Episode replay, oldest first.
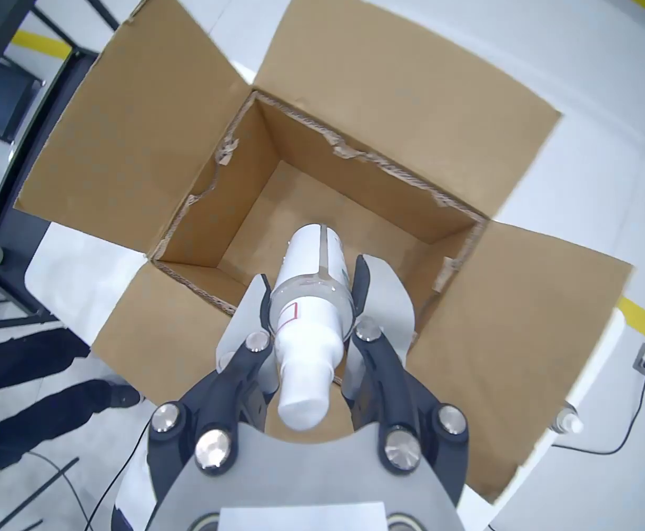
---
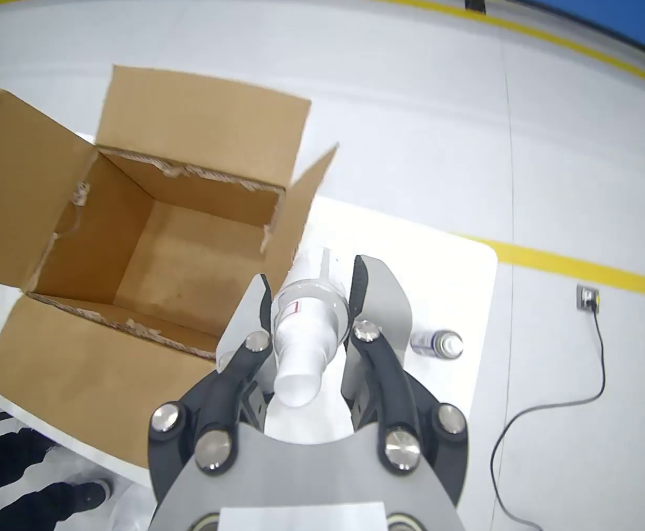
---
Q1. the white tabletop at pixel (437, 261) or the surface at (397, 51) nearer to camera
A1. the white tabletop at pixel (437, 261)

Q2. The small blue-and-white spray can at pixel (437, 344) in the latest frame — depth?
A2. The depth is 362 millimetres.

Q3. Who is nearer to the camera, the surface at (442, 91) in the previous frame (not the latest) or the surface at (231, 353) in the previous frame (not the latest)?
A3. Going with the surface at (231, 353) in the previous frame (not the latest).

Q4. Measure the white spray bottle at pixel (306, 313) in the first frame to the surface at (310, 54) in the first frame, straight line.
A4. About 297 millimetres, straight-line.

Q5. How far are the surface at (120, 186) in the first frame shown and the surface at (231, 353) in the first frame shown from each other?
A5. roughly 254 millimetres

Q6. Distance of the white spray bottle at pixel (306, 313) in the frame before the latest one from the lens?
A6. It's roughly 98 millimetres from the lens.

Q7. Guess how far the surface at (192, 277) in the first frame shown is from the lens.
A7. I'd estimate 311 millimetres.

